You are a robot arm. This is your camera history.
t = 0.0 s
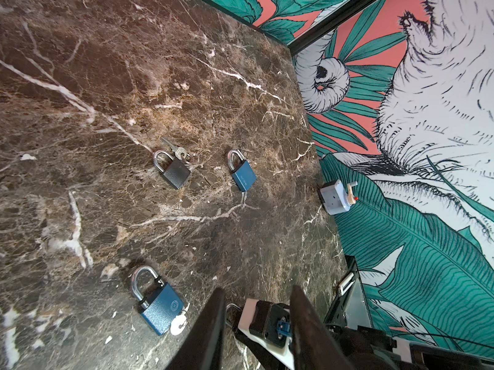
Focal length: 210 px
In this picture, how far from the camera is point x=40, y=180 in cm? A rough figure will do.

20

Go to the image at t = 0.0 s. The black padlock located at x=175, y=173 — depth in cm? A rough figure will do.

28

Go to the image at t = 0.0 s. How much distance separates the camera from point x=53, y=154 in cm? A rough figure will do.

20

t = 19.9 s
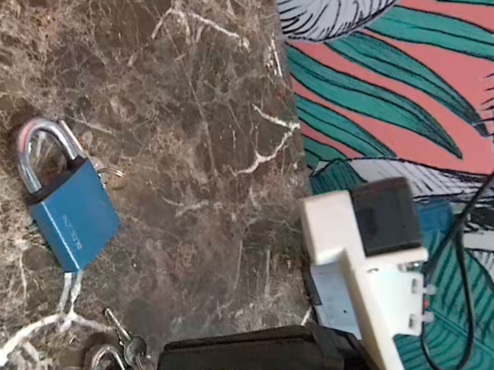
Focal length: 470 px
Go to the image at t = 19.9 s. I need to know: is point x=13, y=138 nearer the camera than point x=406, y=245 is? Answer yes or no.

Yes.

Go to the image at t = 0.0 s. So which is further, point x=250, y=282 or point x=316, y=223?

point x=316, y=223

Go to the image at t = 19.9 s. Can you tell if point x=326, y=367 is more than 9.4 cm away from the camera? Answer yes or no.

Yes.

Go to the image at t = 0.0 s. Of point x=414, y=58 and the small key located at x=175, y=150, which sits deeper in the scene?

point x=414, y=58

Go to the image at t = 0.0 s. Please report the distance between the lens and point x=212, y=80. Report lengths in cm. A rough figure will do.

38

